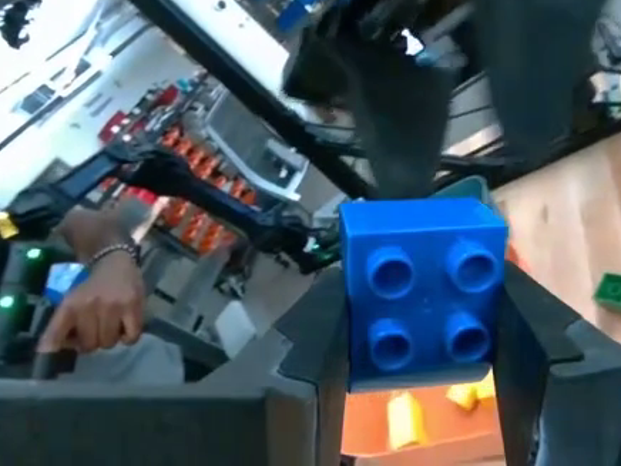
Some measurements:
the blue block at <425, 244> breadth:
0.029 m.
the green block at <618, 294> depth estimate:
0.447 m.
